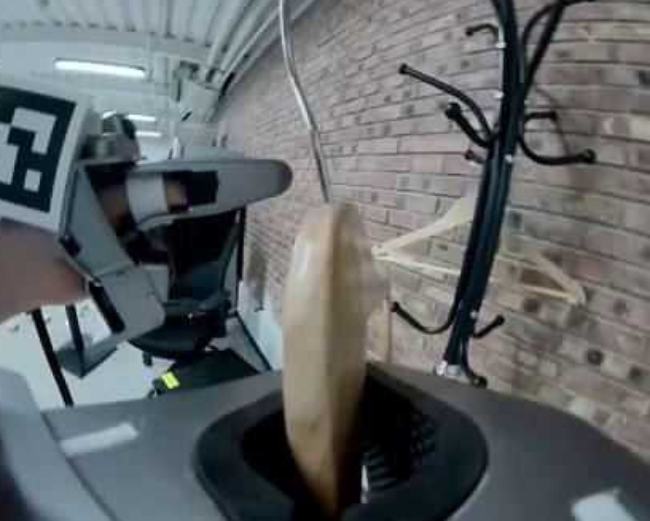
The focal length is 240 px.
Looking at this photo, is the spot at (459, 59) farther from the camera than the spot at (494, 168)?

yes

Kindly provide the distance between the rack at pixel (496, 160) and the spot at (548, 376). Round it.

The rack at pixel (496, 160) and the spot at (548, 376) are 19 in apart.

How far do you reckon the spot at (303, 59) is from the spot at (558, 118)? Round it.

The distance of the spot at (303, 59) from the spot at (558, 118) is about 53 in.

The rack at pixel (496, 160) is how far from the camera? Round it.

In this image, the depth of the rack at pixel (496, 160) is roughly 11 in.

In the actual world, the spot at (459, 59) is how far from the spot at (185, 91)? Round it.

distance from the spot at (459, 59) to the spot at (185, 91) is roughly 158 in

